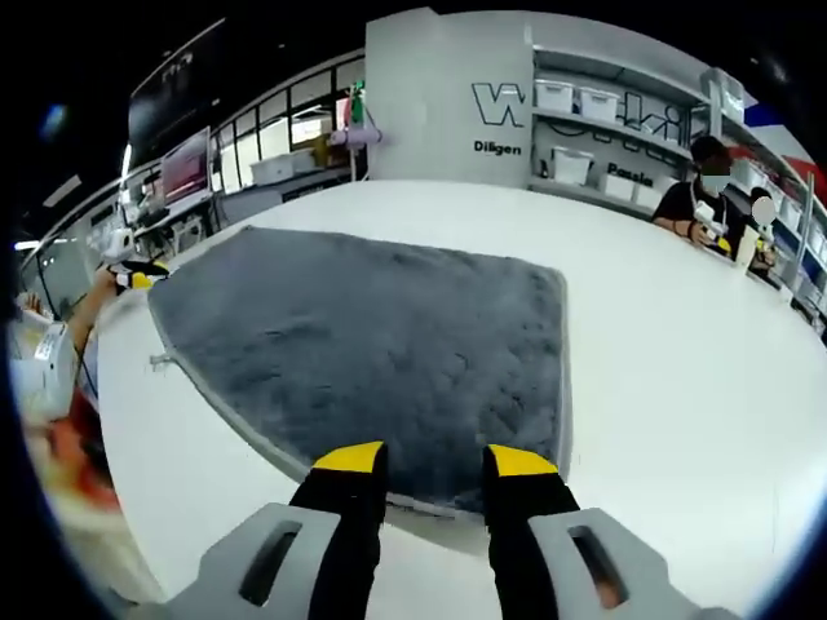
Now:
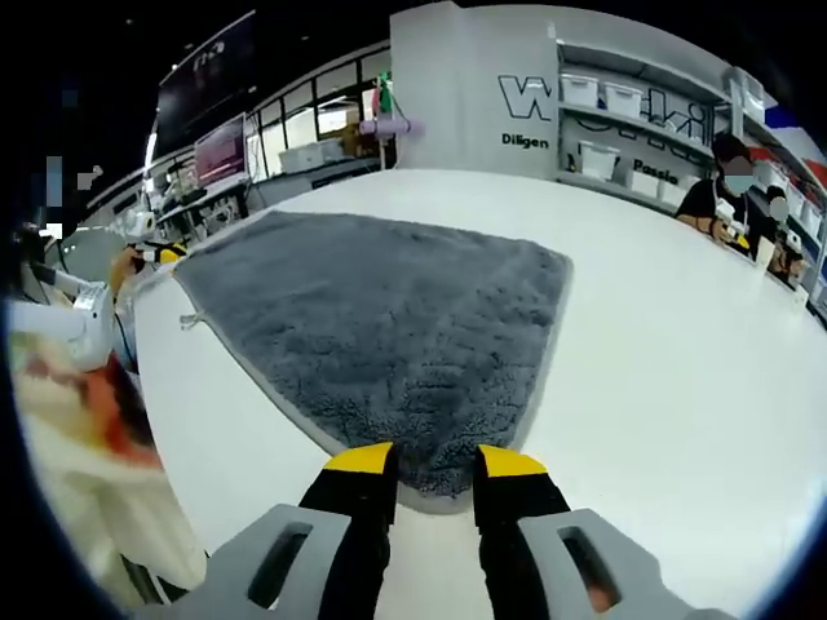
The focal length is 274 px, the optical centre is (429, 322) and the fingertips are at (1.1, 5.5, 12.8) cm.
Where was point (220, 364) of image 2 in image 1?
[196, 411]
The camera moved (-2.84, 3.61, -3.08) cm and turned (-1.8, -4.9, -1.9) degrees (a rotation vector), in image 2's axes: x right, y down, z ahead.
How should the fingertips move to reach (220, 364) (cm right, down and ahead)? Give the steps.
Match in image 1: (196, 411)
Lens distortion: too large to triangulate
Depth by eye: about 19.2 cm
Right of the camera: about -18.9 cm
Down from the camera: about 3.8 cm
Offset = (right, down, depth) - fingertips = (-18.9, 3.8, 19.2) - (1.1, 5.5, 12.8) = (-20.0, -1.7, 6.4) cm
Between the fingers? no
